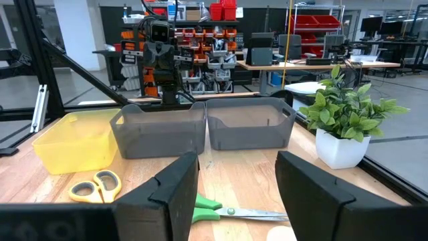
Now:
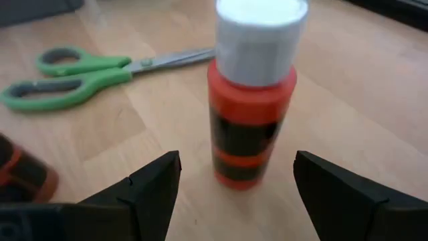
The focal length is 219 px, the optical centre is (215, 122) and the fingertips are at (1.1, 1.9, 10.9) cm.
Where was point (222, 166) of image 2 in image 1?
out of view
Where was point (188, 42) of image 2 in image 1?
[262, 202]
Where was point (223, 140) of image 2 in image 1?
out of view
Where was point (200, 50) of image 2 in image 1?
[268, 212]
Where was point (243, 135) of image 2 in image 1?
out of view
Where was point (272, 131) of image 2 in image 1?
out of view
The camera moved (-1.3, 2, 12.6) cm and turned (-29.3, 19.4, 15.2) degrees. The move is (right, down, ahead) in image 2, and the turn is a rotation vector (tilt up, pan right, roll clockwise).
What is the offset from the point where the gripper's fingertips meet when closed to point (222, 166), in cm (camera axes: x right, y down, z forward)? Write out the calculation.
In image 1: out of view, so can't triangulate
Depth ≈ 11.7 cm
Right of the camera = (x − centre x) × depth ÷ focal length = (222 − 215) × 11.7 ÷ 219 = 0.4 cm
Down from the camera = (y − centre y) × depth ÷ focal length = (166 − 122) × 11.7 ÷ 219 = 2.4 cm
From the fingertips = (right, down, depth) − fingertips = (0.4, 2.4, 11.7) − (1.1, 1.9, 10.9) = (-0.7, 0.5, 0.8) cm
Would closing now pinch that exact spot? maybe
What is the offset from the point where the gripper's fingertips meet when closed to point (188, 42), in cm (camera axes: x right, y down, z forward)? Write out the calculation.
In image 1: (262, 202)
Lens distortion: small
Corrected for the turn = (262, 202) rotated by (29.3, -19.4, -15.2) degrees = (189, 82)
Parallax in y = 82 − 42 = 40 px
Pixels from centre = 82 − 122 = -40 px
Depth = (focal length × move down − pixels from centre × move ahead) ÷ parallax = (219 × 2 − (-40) × 12.6) ÷ 40 = (438 − (-504)) ÷ 40 = 942 ÷ 40 = 23.6 cm
Right of the camera = (x − centre x) × depth ÷ focal length = (188 − 215) × 23.6 ÷ 219 = -2.9 cm
Down from the camera = (y − centre y) × depth ÷ focal length = (42 − 122) × 23.6 ÷ 219 = -8.6 cm
From the fingertips = (right, down, depth) − fingertips = (-2.9, -8.6, 23.6) − (1.1, 1.9, 10.9) = (-4.0, -10.5, 12.7) cm
Would closing now pinch that exact spot? no
